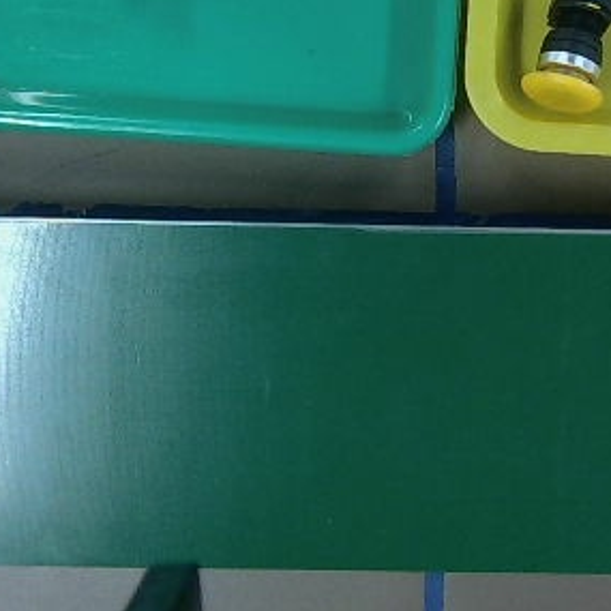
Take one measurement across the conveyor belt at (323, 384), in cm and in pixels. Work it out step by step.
True size ~ 15.0 cm
Endpoints: (320, 569), (327, 226)
Apparent size = sqrt((327 - 320)**2 + (569 - 226)**2) = 343 px
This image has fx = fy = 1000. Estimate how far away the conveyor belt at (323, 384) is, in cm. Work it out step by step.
Depth = focal length * true size / apparent size = 1000 * 15.0 / 343 = 43.7 cm
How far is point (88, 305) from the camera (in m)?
0.429
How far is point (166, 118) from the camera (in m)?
0.474
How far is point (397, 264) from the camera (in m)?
0.428
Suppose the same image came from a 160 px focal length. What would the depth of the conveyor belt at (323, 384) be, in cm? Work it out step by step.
Depth = focal length * true size / apparent size = 160 * 15.0 / 343 = 7.0 cm
